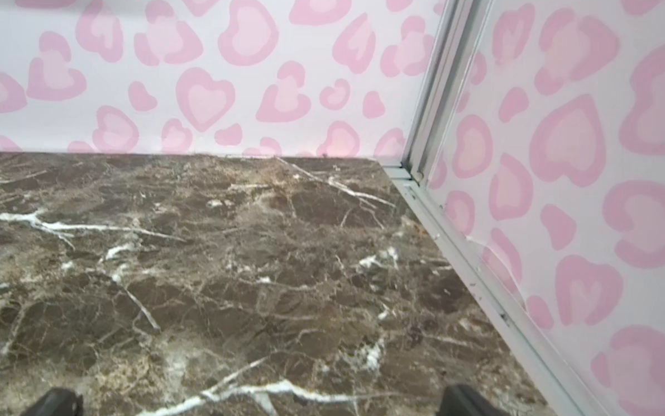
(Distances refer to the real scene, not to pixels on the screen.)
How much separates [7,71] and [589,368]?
2.078ft

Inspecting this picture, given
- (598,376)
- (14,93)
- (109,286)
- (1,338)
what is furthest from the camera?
(14,93)

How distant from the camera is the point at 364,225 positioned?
391 mm

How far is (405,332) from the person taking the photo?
0.295 m

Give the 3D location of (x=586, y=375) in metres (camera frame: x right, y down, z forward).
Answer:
(0.197, 0.124, 0.356)

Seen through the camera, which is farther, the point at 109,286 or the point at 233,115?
the point at 233,115

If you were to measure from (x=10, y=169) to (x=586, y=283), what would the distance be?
0.559 metres

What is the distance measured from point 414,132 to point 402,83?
0.218ft

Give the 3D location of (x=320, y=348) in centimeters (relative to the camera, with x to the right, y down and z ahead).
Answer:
(-1.1, 9.0, 26.5)

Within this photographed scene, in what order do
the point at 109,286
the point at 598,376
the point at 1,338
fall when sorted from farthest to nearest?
the point at 598,376
the point at 109,286
the point at 1,338

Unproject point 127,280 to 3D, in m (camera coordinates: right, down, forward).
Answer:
(-0.160, 0.054, 0.269)

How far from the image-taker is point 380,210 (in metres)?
0.419

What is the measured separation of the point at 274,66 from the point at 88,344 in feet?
1.155

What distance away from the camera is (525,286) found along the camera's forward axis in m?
0.413

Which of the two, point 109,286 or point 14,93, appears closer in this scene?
point 109,286

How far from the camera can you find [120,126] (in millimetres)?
435

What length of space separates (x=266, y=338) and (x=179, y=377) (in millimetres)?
63

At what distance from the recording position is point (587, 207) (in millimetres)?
360

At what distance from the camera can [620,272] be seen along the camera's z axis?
1.108 ft

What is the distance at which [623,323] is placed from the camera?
0.335m

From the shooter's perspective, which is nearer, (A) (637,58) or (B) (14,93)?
(A) (637,58)

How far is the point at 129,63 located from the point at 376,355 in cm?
39.1

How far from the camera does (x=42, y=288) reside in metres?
0.244
